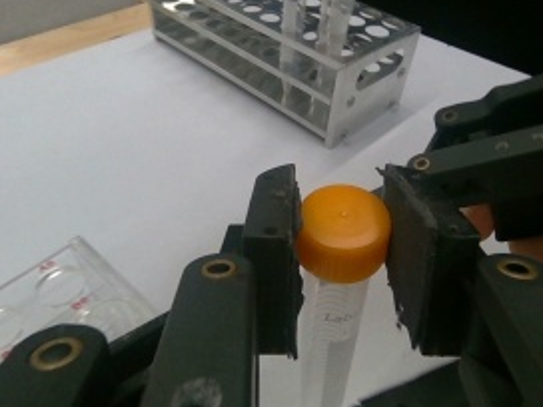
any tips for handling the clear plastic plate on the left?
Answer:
Hold it by its outer edges and keep it level so that anything in the wells doesn't spill.
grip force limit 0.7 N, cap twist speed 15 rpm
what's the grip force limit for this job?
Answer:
The grip force limit is set to 0.7 N.
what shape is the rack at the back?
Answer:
It's a long rectangular box-like frame with round holes in its top.
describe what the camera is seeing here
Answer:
A black gripper is holding a clear tube by its orange screw cap over a white surface, with a metal tube rack behind and a clear well plate at the lower left.
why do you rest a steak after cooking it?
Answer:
Resting lets the juices settle back through the meat so fewer run out when you cut it.
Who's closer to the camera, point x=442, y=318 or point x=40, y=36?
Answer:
point x=442, y=318
